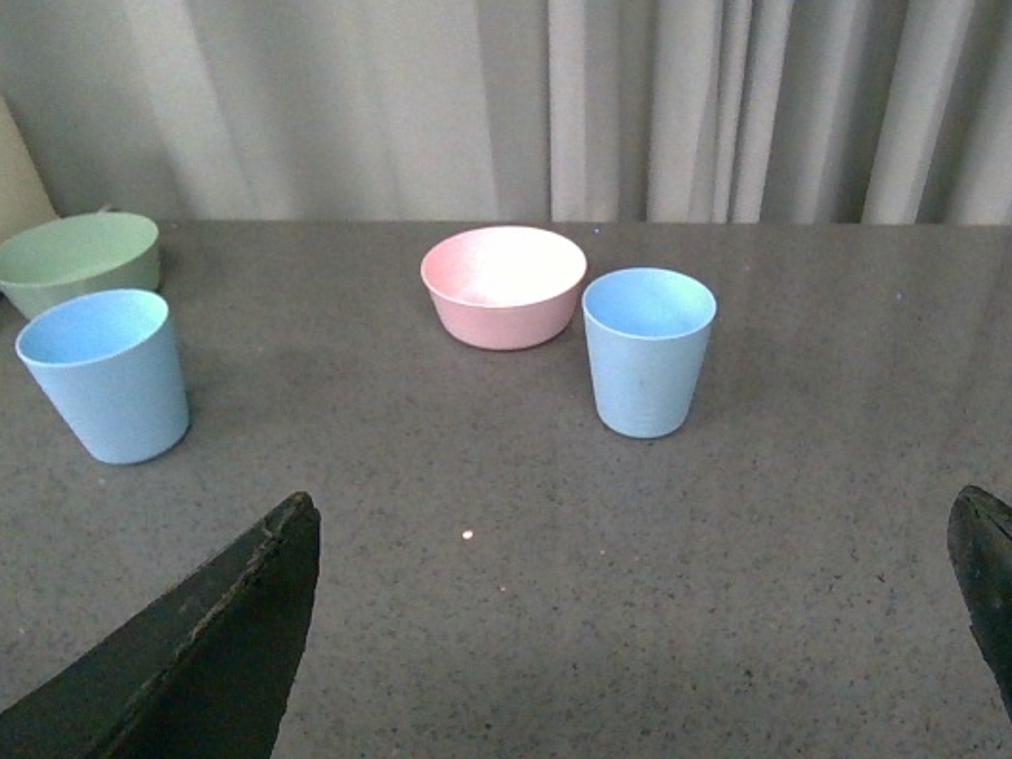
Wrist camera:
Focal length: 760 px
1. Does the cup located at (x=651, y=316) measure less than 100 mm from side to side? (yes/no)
yes
